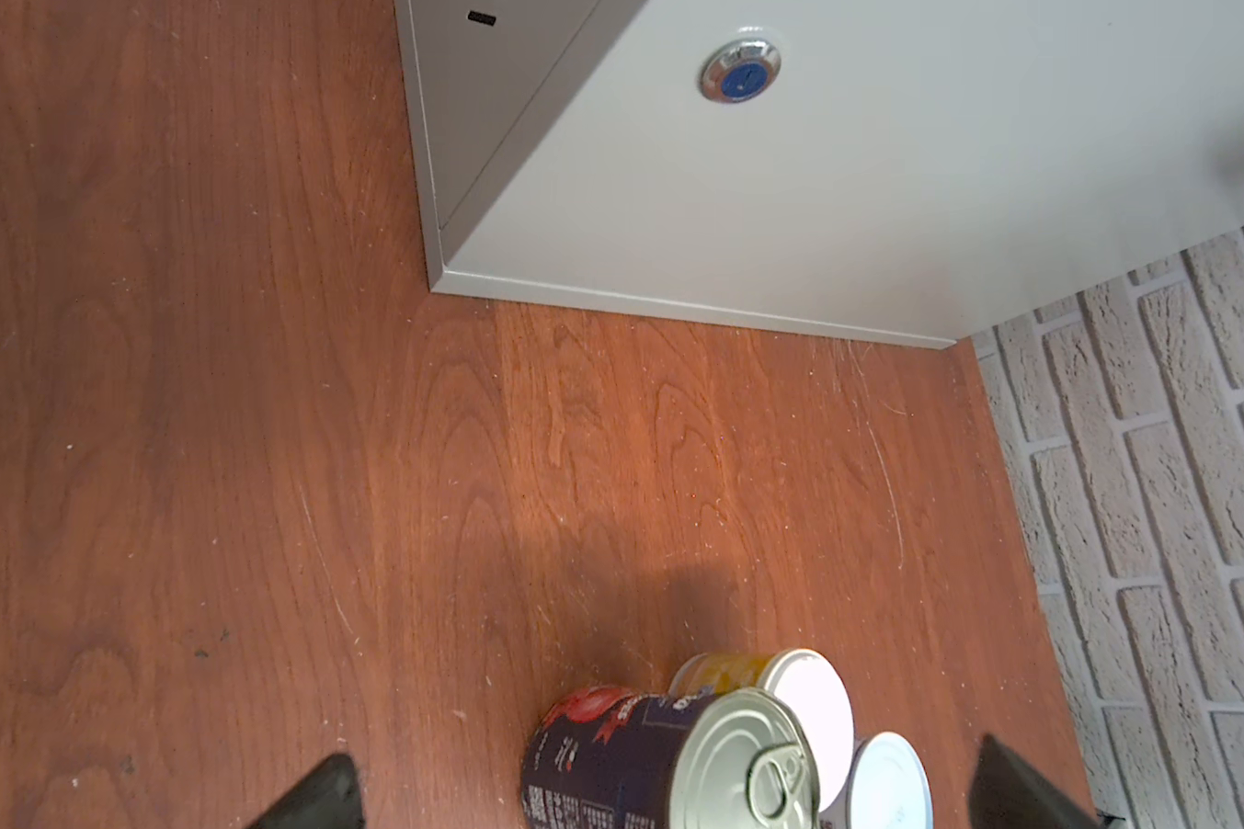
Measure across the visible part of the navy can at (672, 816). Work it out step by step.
True span ≈ 12.1 cm
Edges: (524, 814), (816, 818)
Span in pixels = √((816 - 524)² + (818 - 814)²) = 292 px
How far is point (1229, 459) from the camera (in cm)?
57.9
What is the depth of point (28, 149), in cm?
22.2
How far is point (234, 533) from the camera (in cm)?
23.2
